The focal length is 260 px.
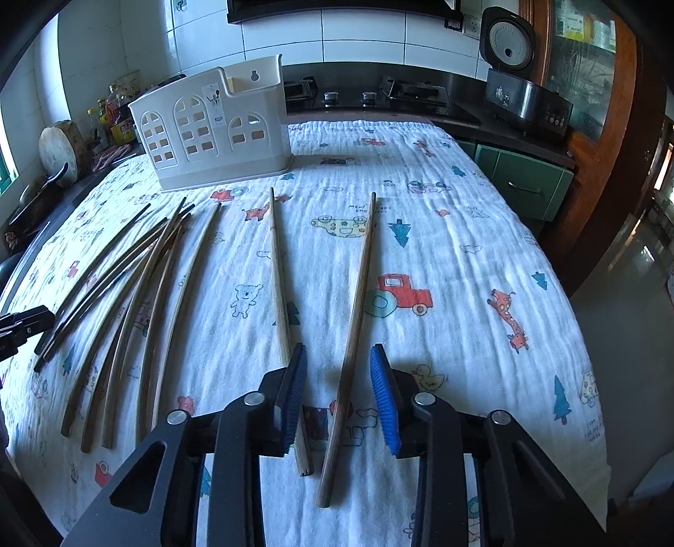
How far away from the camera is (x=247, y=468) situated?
4.9cm

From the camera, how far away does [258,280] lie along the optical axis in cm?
17.2

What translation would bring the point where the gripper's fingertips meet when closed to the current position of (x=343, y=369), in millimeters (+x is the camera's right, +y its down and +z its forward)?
(3, 6, 1)

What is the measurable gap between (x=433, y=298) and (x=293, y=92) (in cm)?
81.8

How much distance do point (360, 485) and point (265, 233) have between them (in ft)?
0.61

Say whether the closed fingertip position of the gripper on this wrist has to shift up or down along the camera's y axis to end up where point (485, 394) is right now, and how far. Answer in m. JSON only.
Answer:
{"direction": "down", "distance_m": 0.022}

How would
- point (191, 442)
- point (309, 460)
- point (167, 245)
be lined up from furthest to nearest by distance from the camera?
1. point (167, 245)
2. point (309, 460)
3. point (191, 442)

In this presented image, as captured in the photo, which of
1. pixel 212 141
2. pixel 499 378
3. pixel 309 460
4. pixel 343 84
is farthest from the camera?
pixel 343 84

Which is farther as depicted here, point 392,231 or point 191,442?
point 392,231

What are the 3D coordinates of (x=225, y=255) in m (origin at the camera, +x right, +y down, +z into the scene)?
(-0.087, -0.024, 0.190)

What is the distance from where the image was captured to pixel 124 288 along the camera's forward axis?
0.17m

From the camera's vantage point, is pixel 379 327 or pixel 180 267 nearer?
pixel 379 327

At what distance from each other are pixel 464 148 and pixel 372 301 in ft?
2.05

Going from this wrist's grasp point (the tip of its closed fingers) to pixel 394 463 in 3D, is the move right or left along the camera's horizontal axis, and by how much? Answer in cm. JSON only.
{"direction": "right", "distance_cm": 2.6}

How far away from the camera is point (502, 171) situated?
21.96 inches

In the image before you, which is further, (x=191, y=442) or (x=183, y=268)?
(x=183, y=268)

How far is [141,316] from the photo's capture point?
15.5cm

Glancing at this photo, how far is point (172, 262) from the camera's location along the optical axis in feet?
0.61

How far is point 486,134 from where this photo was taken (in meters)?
0.51

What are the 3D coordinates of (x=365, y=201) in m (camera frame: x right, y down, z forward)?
(0.027, -0.078, 0.228)

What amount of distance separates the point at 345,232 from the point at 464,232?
3.97 inches

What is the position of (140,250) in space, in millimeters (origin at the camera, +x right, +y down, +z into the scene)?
(-186, -35, 195)

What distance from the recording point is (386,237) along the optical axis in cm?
19.4

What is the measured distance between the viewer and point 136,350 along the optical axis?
13.8 centimetres

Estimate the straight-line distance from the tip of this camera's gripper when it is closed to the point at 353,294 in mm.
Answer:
47

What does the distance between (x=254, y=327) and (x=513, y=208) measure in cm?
82.4

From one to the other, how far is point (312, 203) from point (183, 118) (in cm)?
18.6
